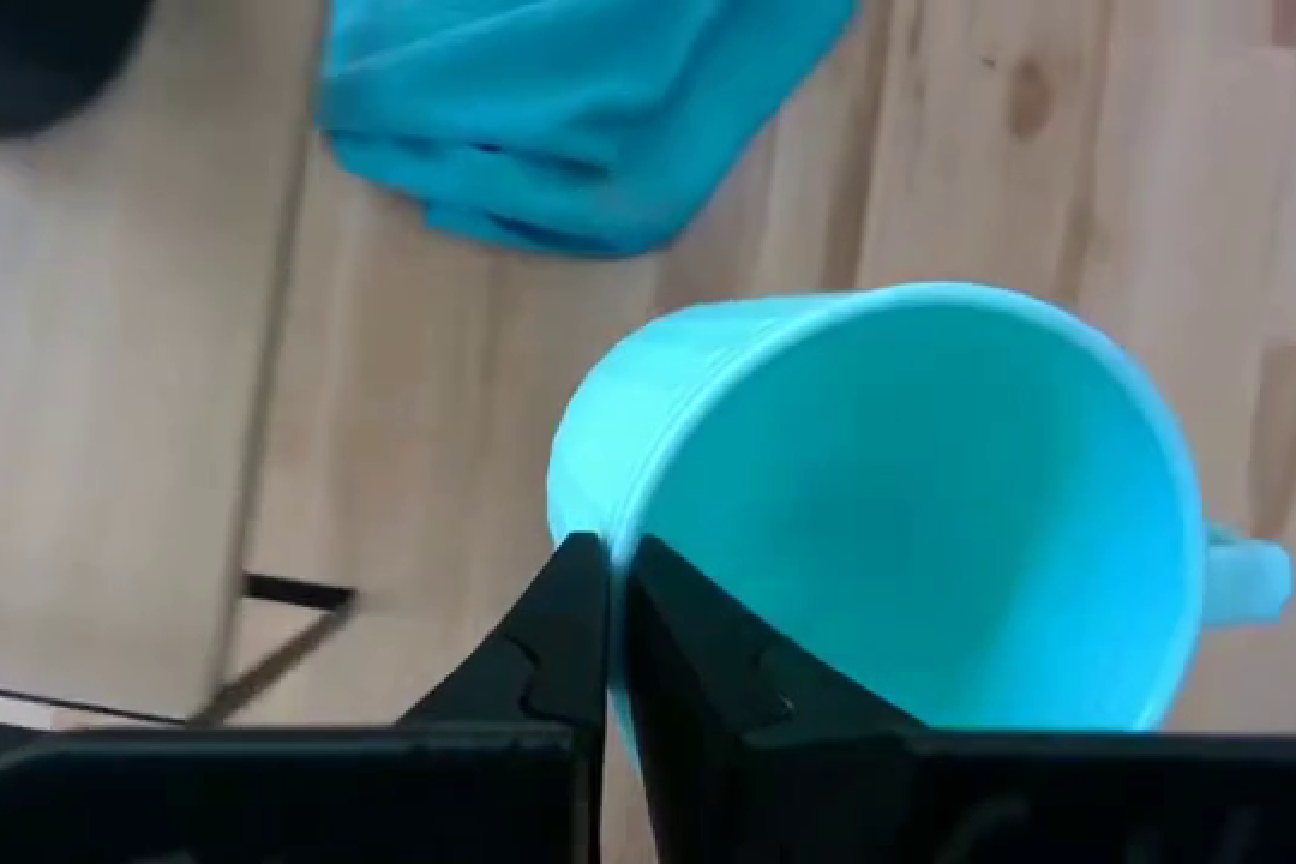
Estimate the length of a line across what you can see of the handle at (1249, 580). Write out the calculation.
Real size ≈ 1.4 cm
Endpoints: (1247, 625), (1252, 538)
Apparent size = √((1252 − 1247)² + (625 − 538)²) = 87 px
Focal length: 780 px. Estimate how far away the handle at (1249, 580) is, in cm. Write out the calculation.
Distance = focal length × real size / apparent size = 780 × 1.4 / 87 = 12.6 cm
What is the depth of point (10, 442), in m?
0.204
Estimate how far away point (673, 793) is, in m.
0.078
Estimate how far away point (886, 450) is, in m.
0.140
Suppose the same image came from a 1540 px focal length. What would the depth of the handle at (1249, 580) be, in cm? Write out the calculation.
Distance = focal length × real size / apparent size = 1540 × 1.4 / 87 = 24.8 cm
